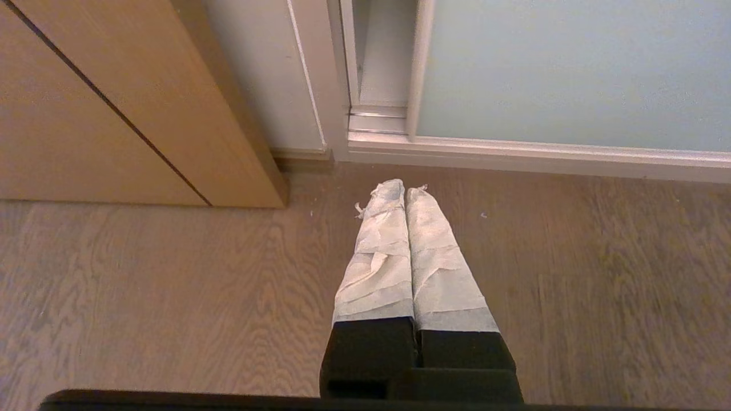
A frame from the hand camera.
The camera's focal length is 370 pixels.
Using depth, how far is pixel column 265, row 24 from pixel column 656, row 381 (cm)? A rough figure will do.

Roughly 85 cm.

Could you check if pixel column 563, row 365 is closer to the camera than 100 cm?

yes

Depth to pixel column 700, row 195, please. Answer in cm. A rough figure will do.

Depth: 78 cm.

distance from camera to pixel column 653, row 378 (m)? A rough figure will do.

Roughly 0.64 m.

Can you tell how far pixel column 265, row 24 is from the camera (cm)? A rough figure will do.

Roughly 49 cm.

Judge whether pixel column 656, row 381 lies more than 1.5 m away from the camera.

no

